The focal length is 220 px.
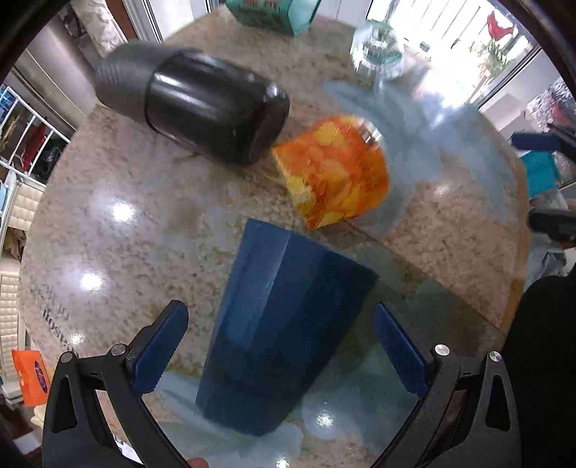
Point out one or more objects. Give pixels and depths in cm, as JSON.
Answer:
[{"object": "orange cup", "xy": [338, 173], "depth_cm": 10.5}, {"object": "dark blue cup", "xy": [281, 324], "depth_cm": 8.4}]

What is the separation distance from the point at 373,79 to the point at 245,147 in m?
0.20

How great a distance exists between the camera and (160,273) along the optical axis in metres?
0.15

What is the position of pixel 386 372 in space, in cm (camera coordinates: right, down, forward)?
(8.8, 11.3, 14.8)

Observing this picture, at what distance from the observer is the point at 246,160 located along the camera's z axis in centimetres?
13.0

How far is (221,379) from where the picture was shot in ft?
0.29

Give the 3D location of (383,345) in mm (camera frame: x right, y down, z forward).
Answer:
(51, 53, 94)

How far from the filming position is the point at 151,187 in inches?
6.25

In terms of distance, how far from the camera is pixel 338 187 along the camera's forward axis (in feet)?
0.36

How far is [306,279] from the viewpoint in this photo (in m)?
0.08

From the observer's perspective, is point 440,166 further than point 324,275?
Yes

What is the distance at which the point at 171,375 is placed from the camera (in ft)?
0.45

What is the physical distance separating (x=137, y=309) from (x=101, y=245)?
6.9cm

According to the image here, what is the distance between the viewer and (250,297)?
0.09 meters

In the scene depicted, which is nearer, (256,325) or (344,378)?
(256,325)

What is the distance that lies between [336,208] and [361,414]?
0.585 ft

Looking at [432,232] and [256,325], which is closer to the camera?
[256,325]

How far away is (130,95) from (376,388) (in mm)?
305
